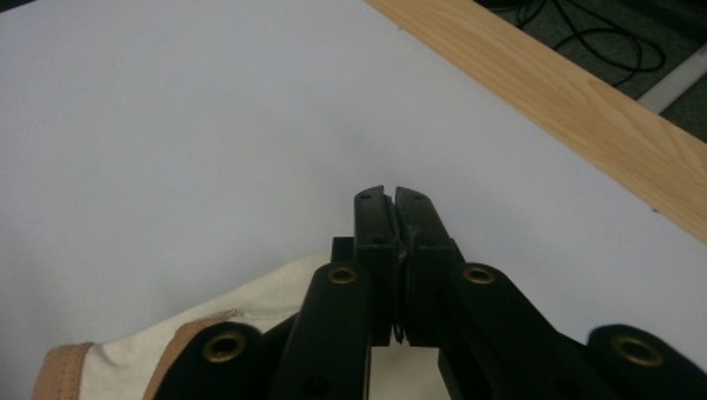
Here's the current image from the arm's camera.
Can you tell how far the wooden strip at (582, 117) is from the camera? Measure in centimetres.
Its depth is about 25.6 cm.
For this image, determine the depth of the point at (534, 294). Measure in centimetres.
It's roughly 17.0 cm from the lens.
Looking at this photo, would you say the point at (242, 222) is nearer to the camera than the point at (215, 82)? (yes/no)
Yes.
Can you see whether the point at (250, 200) or the point at (486, 280) is farther from the camera?
That would be the point at (250, 200).
Compare the depth of the point at (686, 272) and the point at (65, 354). Which is farther?
The point at (686, 272), I'd say.
Length of the straight line joining the point at (250, 200) and the wooden strip at (582, 117)? Measure in centimetres.
Approximately 23.4 cm.
